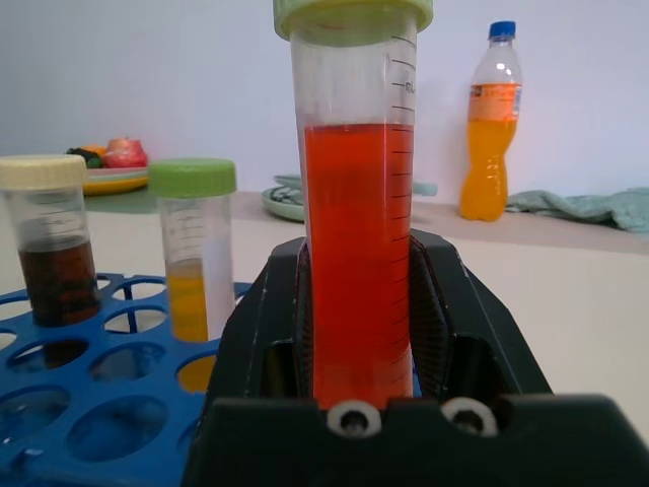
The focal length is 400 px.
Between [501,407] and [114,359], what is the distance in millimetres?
153

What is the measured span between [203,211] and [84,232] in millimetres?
70

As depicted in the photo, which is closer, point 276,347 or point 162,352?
point 276,347

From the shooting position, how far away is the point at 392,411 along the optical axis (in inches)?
2.36

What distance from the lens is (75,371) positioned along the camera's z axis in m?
0.146

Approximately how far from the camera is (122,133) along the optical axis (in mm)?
769

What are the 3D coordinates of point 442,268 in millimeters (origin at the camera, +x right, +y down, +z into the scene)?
(25, 5, 82)

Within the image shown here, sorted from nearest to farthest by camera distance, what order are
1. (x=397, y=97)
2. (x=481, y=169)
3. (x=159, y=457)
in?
(x=397, y=97)
(x=159, y=457)
(x=481, y=169)

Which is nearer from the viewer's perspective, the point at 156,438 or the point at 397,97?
the point at 397,97

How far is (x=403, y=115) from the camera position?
82 mm

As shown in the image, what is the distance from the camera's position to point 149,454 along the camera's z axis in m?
0.110

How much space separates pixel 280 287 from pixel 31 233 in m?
0.145

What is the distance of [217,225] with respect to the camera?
0.164m

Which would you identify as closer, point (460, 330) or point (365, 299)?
point (460, 330)

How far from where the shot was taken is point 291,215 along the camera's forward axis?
51.9 cm

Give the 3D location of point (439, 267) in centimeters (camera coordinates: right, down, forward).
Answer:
(2.4, 0.5, 8.2)

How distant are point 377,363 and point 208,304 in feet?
0.319

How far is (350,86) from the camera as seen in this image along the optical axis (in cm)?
7.7

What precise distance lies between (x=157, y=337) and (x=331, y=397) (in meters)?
0.107

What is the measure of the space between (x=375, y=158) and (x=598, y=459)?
0.192 ft

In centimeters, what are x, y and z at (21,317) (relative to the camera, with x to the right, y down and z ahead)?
(-14.1, 3.5, 18.7)

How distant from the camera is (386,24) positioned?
7.3 cm

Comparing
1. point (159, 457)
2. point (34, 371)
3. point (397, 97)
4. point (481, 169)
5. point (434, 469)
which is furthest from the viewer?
point (481, 169)
